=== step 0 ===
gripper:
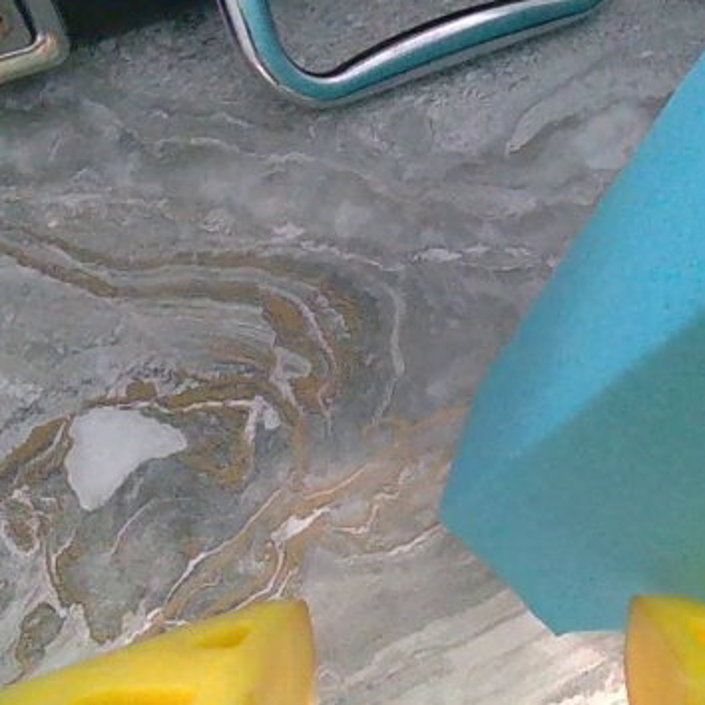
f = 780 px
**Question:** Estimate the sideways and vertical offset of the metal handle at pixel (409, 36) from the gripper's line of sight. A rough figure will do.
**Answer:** 1 centimeter left; 6 centimeters up.

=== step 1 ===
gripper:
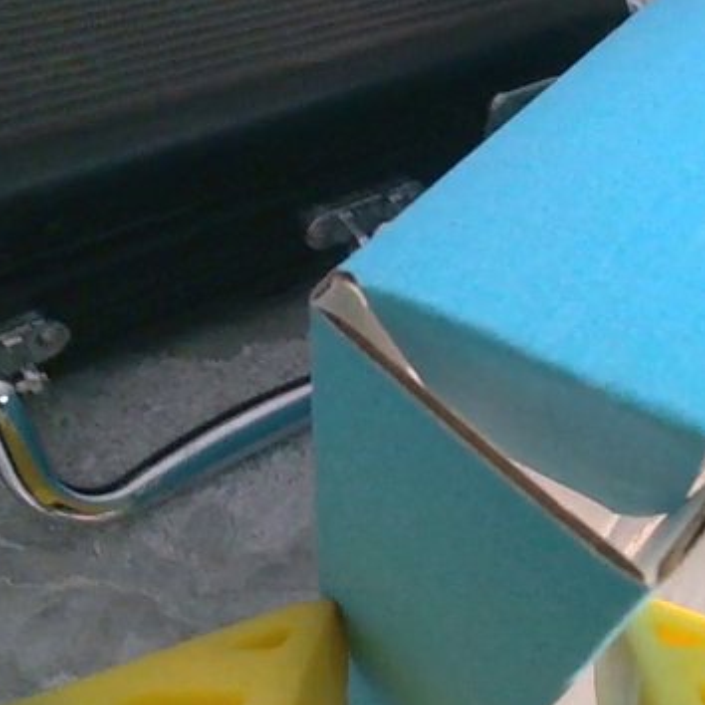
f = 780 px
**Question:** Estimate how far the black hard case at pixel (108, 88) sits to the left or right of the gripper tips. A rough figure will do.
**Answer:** 7 centimeters left.

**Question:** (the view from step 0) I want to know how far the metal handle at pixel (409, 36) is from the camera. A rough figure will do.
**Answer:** 18 centimeters.

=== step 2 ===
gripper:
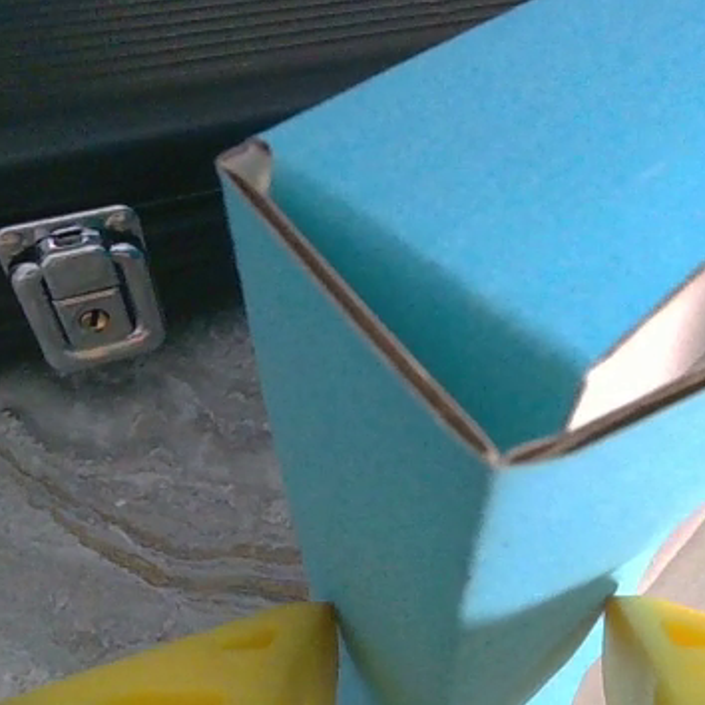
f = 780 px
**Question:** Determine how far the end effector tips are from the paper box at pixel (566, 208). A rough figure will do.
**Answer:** 6 centimeters.

